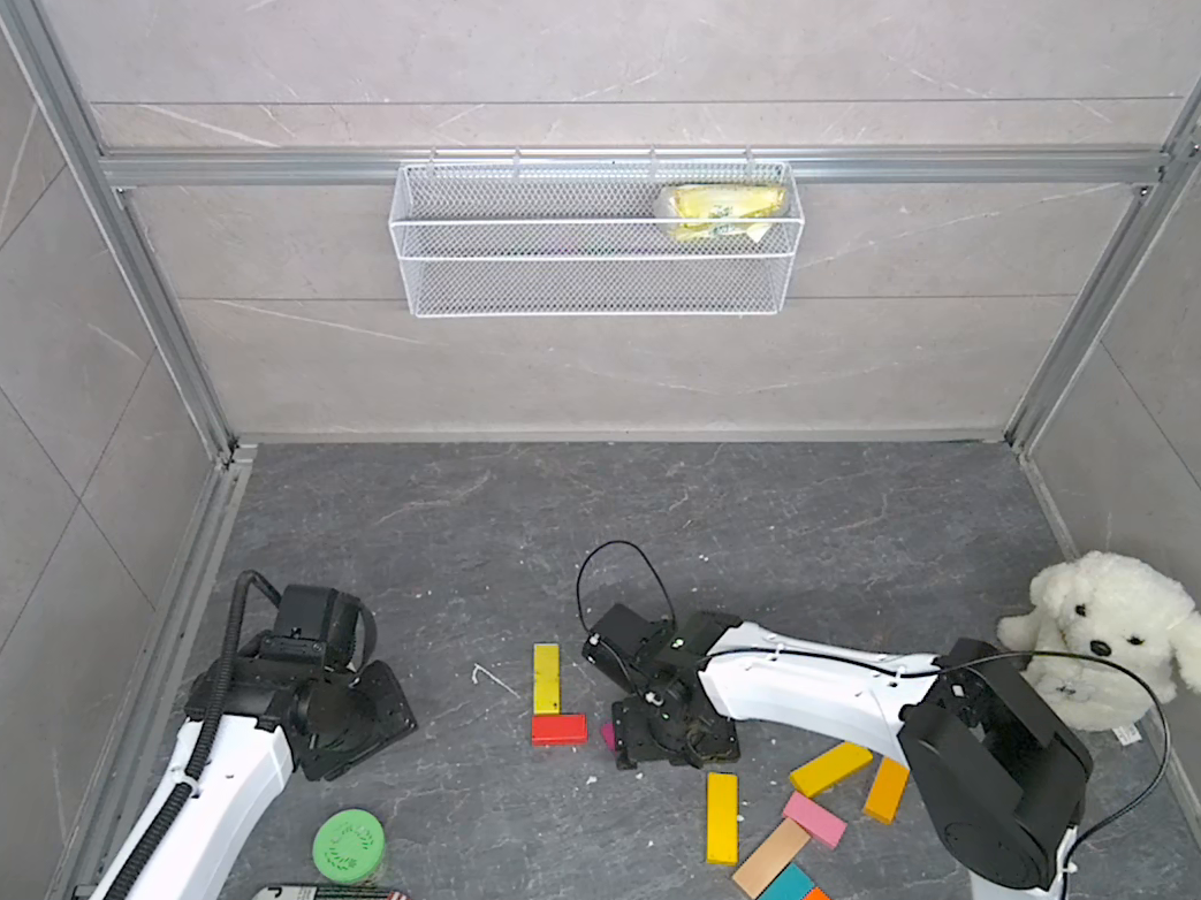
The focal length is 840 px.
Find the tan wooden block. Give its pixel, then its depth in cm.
(789, 837), 86.1 cm
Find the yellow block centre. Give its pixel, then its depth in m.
(723, 791), 0.889 m
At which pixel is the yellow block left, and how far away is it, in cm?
(547, 656), 98.7 cm
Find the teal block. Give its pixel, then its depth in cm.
(789, 892), 82.3 cm
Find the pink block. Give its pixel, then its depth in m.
(812, 816), 0.875 m
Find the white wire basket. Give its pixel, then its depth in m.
(654, 244), 0.908 m
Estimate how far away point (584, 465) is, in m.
1.204
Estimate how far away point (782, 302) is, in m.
0.952
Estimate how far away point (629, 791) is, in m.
0.899
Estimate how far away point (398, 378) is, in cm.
118.8
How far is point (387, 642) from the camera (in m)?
1.023
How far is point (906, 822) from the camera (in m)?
0.877
